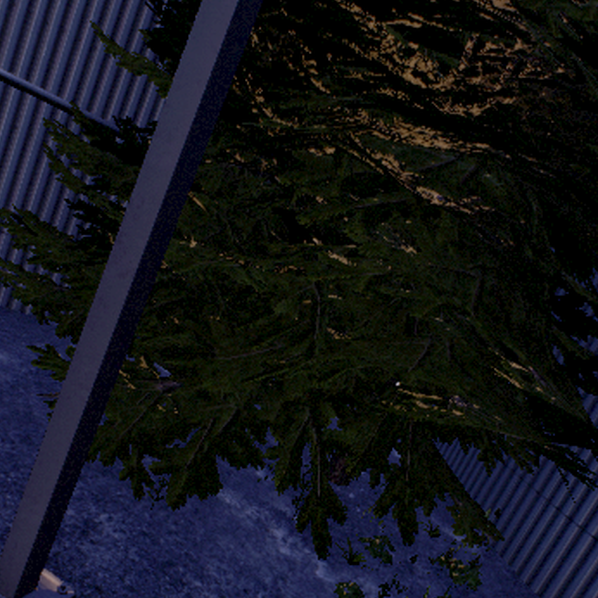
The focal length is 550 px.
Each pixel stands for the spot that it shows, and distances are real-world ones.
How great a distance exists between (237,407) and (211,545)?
1.25 meters

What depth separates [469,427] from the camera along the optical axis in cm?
592

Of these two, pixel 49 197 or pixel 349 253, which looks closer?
pixel 349 253

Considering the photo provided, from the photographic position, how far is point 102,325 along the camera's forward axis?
2.77 metres

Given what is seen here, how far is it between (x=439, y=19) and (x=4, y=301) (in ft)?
21.0

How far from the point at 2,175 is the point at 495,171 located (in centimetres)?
603

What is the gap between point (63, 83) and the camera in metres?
7.47

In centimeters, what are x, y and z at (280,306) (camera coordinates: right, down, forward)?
(-15, 10, 468)

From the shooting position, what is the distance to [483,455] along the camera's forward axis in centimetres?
596

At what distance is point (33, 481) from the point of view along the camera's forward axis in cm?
288

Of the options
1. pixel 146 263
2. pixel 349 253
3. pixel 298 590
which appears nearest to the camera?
pixel 146 263

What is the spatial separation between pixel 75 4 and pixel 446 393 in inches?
258

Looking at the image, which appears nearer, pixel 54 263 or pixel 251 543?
pixel 251 543

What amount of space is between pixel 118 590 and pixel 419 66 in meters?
3.65

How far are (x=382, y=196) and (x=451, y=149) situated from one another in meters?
0.76

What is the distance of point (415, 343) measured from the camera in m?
4.96

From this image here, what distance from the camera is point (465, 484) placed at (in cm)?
791

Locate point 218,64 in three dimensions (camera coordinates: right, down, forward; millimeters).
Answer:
(-356, -1012, 2652)

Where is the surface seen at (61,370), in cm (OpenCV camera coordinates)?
(-193, 61, 448)

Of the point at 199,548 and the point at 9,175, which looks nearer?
the point at 199,548

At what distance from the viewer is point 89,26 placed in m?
7.42

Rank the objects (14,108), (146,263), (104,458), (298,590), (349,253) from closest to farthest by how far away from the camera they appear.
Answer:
(146,263)
(104,458)
(298,590)
(349,253)
(14,108)

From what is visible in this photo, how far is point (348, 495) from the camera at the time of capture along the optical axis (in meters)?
6.57
